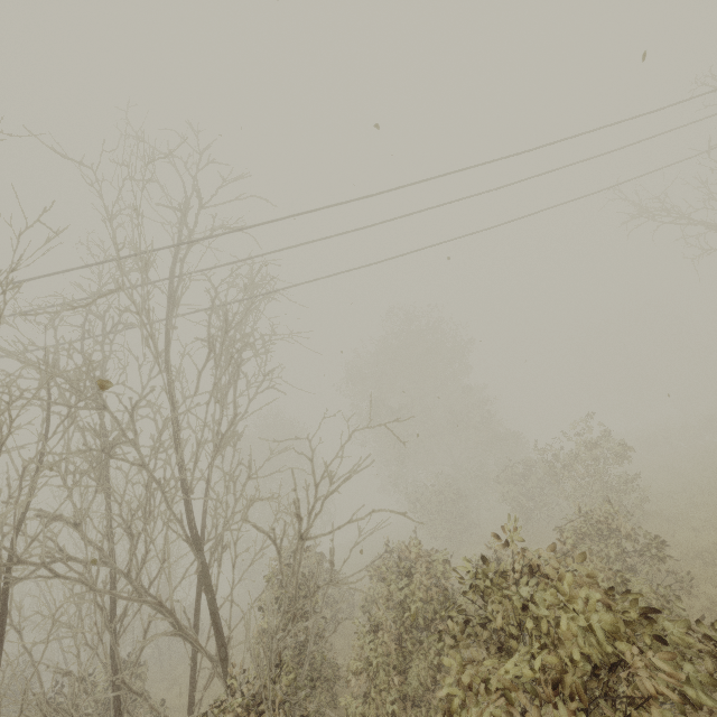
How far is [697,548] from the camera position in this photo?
31.3 feet

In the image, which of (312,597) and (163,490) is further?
(163,490)

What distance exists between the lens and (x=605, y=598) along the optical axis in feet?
11.9

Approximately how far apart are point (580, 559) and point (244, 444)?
107ft

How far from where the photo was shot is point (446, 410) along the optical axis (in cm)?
3139

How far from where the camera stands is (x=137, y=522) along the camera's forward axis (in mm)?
19125

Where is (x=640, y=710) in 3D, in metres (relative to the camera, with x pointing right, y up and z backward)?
(2.63, -3.29, -3.35)

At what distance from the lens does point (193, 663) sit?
6.12m

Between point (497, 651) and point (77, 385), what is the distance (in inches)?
298

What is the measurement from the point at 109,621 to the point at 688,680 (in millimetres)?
7826

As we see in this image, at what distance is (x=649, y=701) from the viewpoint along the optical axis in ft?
10.7

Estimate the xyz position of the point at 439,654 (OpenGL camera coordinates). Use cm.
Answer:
(135, -493, -596)

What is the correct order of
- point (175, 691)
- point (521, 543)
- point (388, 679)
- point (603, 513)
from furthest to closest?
point (521, 543) > point (175, 691) > point (603, 513) > point (388, 679)

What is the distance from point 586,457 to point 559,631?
11.9 meters

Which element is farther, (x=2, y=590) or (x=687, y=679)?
(x=2, y=590)

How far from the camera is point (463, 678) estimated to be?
3.64 metres

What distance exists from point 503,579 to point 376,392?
23.9 metres

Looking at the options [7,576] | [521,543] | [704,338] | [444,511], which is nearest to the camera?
[7,576]

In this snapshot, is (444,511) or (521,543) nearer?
(521,543)
